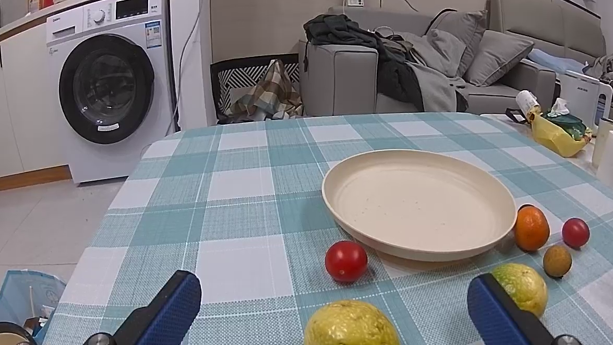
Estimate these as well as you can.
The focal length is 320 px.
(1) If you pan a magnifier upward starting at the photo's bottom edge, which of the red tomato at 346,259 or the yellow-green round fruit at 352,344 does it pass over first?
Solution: the yellow-green round fruit
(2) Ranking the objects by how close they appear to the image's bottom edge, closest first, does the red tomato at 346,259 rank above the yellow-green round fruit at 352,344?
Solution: no
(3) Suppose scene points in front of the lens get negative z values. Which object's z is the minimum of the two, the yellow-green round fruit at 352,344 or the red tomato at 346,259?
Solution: the red tomato
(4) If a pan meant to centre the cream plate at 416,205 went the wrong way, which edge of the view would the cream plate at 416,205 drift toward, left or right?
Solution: right
